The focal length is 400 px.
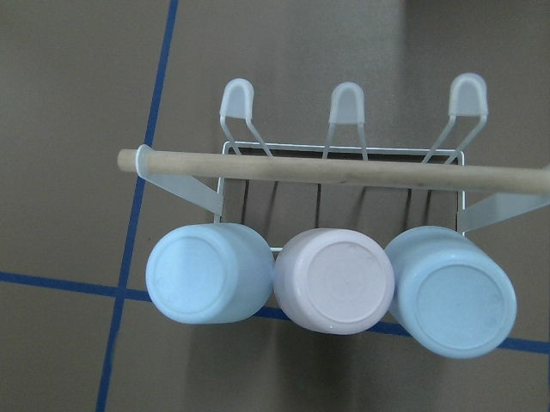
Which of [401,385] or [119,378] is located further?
[119,378]

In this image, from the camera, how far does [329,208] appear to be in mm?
385

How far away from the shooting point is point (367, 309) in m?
0.214

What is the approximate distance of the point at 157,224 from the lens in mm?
409

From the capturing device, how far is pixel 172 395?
376 mm

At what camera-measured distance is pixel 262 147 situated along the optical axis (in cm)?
40.0

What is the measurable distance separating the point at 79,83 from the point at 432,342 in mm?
446

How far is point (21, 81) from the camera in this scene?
46.6 centimetres

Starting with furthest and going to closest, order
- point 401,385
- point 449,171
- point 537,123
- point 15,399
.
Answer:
point 15,399
point 537,123
point 401,385
point 449,171

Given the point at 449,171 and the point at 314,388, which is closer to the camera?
the point at 449,171

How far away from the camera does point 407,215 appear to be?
37.4 centimetres

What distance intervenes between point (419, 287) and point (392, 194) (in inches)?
7.13

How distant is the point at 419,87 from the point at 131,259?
0.339m

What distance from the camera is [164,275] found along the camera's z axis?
0.764ft

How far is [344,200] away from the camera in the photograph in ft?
1.262

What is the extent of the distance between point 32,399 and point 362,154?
0.409 m

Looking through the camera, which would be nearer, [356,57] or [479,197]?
[479,197]

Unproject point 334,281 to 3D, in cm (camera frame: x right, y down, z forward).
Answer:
(3.2, 4.2, 21.8)

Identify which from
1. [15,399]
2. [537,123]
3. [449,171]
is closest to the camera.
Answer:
[449,171]

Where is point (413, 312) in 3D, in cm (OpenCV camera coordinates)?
(7.2, 5.6, 20.9)

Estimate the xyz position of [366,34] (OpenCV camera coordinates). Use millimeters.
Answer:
(94, -177, 412)

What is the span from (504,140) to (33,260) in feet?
1.612

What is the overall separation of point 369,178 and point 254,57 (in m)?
0.269
